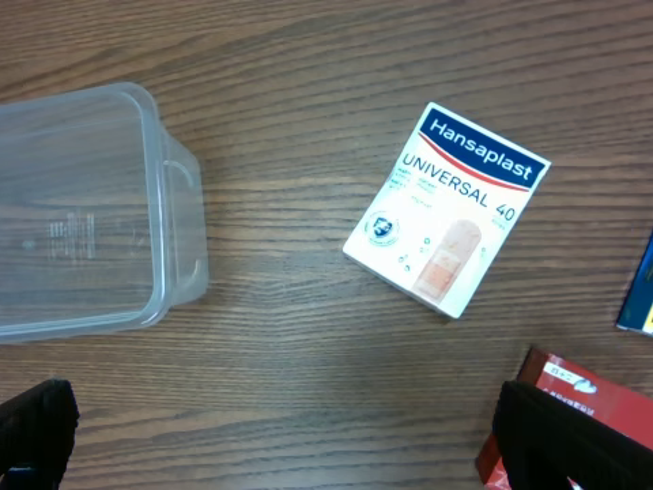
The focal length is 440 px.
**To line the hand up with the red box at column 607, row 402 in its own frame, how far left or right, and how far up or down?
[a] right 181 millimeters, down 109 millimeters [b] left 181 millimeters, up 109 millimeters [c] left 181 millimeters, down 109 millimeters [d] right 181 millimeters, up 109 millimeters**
a

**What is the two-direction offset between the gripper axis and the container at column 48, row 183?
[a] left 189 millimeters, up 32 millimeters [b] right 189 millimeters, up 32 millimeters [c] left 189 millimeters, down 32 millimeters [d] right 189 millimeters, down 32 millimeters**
c

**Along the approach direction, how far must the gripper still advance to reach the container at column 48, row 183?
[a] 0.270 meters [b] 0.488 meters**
a

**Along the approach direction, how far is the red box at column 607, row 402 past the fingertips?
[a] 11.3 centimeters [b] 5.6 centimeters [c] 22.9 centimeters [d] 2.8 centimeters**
a

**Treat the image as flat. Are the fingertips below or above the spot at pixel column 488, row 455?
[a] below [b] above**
b

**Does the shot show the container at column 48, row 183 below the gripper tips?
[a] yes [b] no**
b

